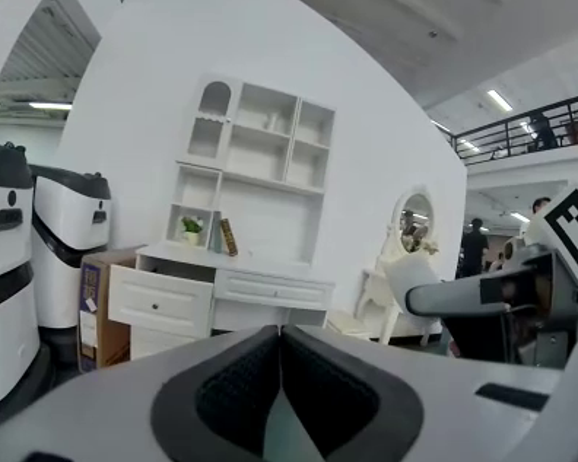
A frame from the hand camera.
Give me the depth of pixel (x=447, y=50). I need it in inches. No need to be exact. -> Close to 129 in.
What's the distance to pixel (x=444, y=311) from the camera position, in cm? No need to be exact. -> It's roughly 15 cm from the lens.
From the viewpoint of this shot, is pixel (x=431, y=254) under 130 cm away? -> No.
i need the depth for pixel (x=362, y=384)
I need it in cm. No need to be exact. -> I'd estimate 6 cm.
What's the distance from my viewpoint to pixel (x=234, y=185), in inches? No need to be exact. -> The camera is 60 in from pixel (x=234, y=185).
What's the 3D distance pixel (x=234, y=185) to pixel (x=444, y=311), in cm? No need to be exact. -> approx 152 cm
